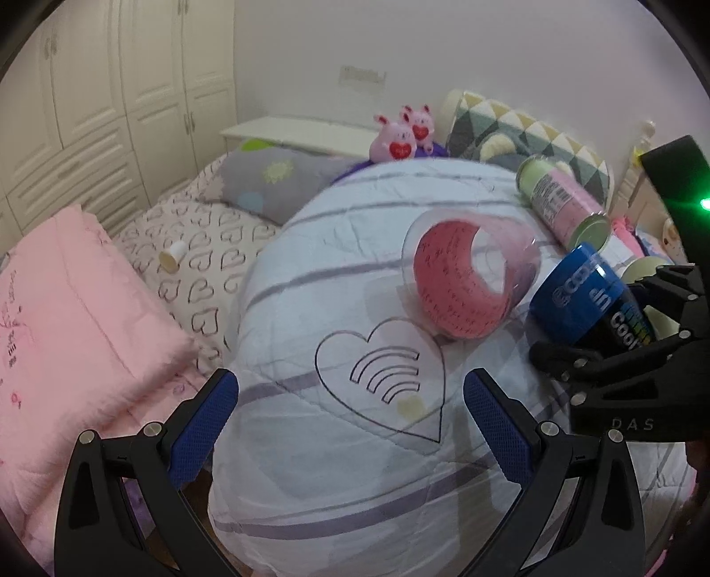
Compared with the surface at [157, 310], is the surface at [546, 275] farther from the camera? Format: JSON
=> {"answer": false}
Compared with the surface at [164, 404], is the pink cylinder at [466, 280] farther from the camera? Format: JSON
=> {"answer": false}
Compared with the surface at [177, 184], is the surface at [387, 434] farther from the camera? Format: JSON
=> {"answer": false}
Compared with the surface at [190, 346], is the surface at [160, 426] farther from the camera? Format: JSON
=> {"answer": false}
